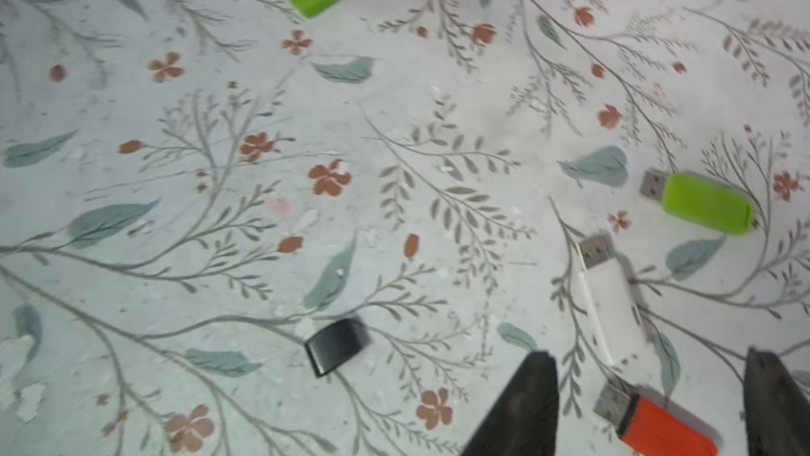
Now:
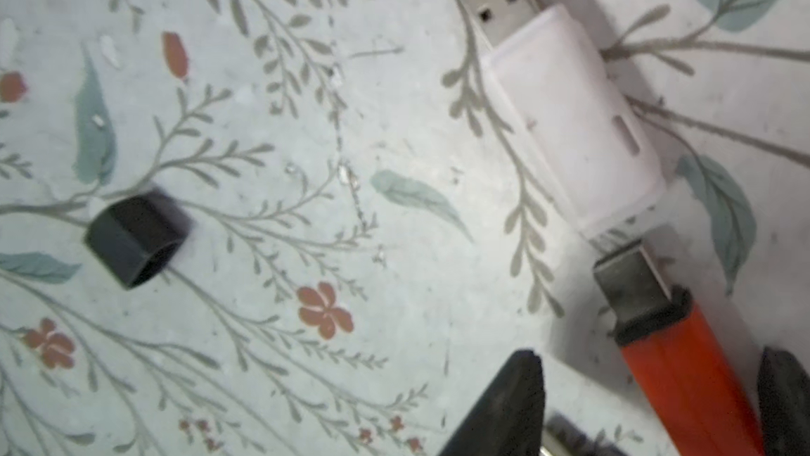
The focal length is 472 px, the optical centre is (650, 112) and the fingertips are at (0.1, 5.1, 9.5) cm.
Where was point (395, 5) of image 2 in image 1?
[539, 244]
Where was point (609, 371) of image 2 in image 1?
out of view
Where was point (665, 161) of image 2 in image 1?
[646, 333]
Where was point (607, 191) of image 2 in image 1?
[624, 341]
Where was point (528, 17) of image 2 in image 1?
[603, 260]
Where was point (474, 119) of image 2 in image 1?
[561, 302]
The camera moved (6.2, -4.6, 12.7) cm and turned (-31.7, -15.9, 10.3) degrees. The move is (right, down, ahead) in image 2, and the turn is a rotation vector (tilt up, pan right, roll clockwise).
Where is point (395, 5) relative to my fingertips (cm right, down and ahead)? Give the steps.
Match in image 1: (539, 244)
Lens distortion: small
With the camera's turn undone = (539, 244) rotated by (31.7, 15.9, -10.3) degrees = (676, -19)
Shift in x = 676 - 395 = 281 px
Pixels from centre = 676 - 650 = 26 px
Depth = (focal length · move right - pixels from centre · move ahead) / shift = (472 · 6.2 - 26 · 12.7) / 281 = (2926.4 - 330.2) / 281 = 2596.2 / 281 = 9.2 cm
Right of the camera = (x - centre x) · depth / focal length = (395 - 650) · 9.2 / 472 = -5.0 cm
Down from the camera = (y - centre y) · depth / focal length = (5 - 112) · 9.2 / 472 = -2.1 cm
From the fingertips = (right, down, depth) - fingertips = (-5.0, -2.1, 9.2) - (0.1, 5.1, 9.5) = (-5.1, -7.2, -0.3) cm
Between the fingers? no
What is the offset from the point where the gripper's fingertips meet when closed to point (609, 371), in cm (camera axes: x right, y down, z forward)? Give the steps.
Match in image 1: out of view, so can't triangulate
Depth ≈ 10.4 cm
Right of the camera ≈ -0.9 cm
Down from the camera ≈ 5.3 cm
From the fingertips = (right, down, depth) - fingertips = (-0.9, 5.3, 10.4) - (0.1, 5.1, 9.5) = (-1.0, 0.2, 0.9) cm
Between the fingers? maybe
